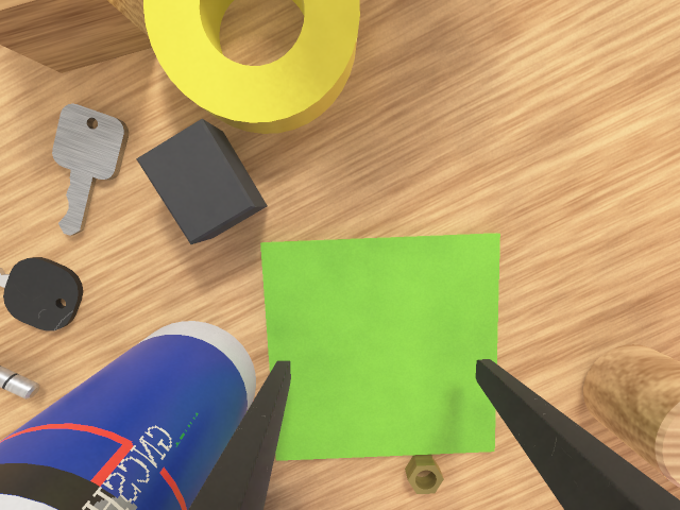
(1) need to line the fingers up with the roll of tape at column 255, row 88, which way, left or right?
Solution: Left, judging by the image.
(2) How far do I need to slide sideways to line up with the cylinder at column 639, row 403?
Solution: Roughly 8.6 centimetres right.
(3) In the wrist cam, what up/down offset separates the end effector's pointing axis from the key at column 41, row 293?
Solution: Estimate: 2.2 centimetres up.
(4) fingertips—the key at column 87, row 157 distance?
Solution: About 13.0 centimetres straight-line.
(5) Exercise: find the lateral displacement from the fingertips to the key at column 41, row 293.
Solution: 12.9 centimetres left or so.
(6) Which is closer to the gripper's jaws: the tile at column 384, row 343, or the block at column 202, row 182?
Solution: The tile.
